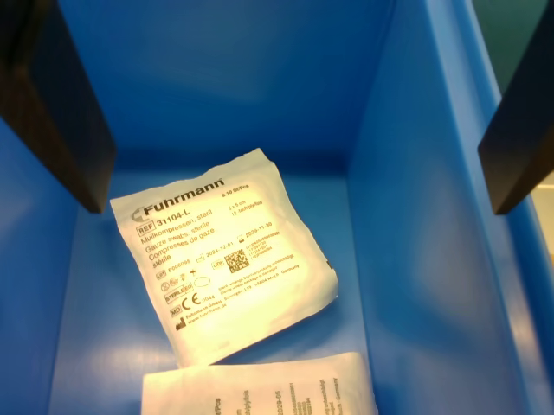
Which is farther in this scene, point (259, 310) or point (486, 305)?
point (259, 310)

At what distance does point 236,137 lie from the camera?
0.258 m

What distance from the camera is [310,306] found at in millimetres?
220

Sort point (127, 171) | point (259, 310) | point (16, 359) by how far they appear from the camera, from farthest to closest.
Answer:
1. point (127, 171)
2. point (259, 310)
3. point (16, 359)

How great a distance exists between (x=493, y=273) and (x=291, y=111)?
0.135 meters

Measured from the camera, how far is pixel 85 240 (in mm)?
245

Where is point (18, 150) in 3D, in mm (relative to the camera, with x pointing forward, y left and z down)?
(196, 94, -20)

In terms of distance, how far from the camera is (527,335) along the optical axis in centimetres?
12.4

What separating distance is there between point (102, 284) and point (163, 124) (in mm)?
77

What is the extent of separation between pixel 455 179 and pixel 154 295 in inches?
4.96

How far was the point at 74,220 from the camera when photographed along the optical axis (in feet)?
0.806

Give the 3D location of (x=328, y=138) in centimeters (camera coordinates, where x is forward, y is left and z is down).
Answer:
(26.1, -2.4, -3.3)

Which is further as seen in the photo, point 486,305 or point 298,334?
point 298,334

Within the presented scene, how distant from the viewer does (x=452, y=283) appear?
0.153 m

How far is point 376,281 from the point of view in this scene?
0.726 feet

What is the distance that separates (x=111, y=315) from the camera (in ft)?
0.746

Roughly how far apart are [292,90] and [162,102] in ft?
0.187
